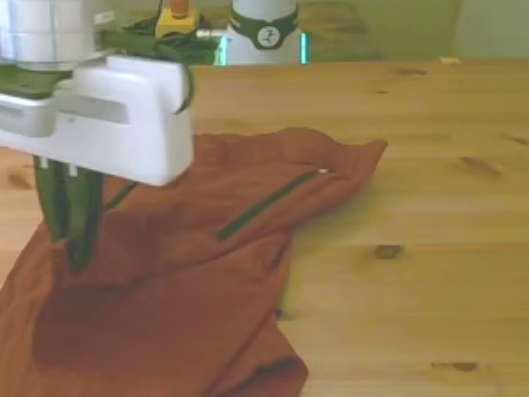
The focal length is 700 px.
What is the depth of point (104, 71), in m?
0.446
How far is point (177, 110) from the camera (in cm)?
44.3
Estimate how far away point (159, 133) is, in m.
0.435
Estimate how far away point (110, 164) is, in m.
0.467
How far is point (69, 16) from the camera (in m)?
0.437
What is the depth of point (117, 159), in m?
0.462
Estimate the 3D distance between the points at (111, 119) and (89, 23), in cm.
6.3
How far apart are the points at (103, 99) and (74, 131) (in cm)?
3.6
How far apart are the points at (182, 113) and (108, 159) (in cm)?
6.0
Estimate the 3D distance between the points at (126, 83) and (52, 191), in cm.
12.6
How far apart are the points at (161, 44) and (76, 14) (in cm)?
5.7
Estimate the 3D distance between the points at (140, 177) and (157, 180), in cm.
1.4
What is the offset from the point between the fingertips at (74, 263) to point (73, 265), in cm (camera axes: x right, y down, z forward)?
0.1, -0.2, -1.6
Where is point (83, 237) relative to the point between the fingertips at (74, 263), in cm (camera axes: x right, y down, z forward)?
0.9, -2.4, -2.1
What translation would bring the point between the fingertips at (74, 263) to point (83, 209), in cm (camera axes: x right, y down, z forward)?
1.1, -4.7, -3.5
